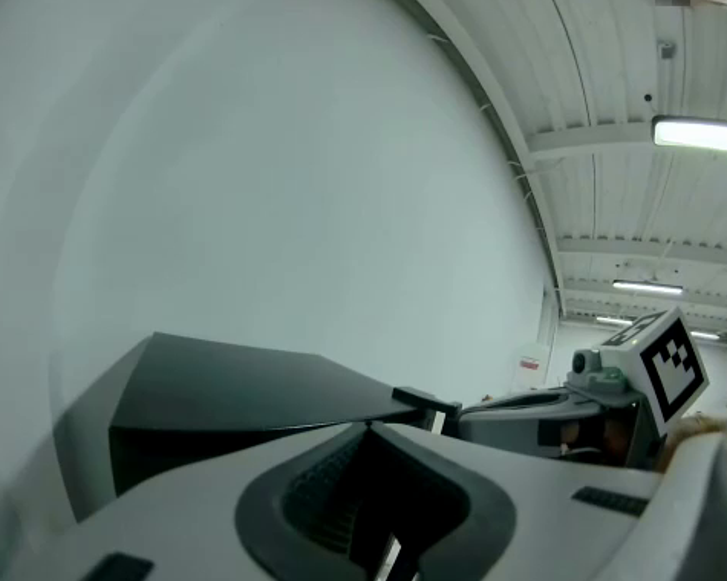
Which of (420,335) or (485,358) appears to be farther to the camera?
(485,358)

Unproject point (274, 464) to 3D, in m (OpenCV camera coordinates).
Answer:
(-0.028, 0.054, 0.058)

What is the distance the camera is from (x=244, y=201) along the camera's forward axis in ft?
1.479

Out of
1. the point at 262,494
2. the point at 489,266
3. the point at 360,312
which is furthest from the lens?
the point at 489,266

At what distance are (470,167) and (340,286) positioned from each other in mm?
1072

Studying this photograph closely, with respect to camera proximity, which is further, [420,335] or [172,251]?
[420,335]

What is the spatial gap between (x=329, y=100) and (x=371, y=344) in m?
0.748

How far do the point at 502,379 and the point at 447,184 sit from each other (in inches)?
67.16

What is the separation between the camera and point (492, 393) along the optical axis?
63.49 inches

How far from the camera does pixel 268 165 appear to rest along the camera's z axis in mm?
479

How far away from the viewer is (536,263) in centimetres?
240.2

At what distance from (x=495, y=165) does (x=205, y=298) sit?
1847 mm

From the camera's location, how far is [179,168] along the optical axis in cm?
35.6

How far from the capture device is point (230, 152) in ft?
1.375

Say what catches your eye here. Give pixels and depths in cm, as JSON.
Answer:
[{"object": "fridge", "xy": [251, 399], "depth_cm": 19.5}]

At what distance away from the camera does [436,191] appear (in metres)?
0.921

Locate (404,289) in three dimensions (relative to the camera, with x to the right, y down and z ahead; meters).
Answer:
(0.145, -0.004, 0.807)

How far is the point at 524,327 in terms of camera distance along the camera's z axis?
2.114 m
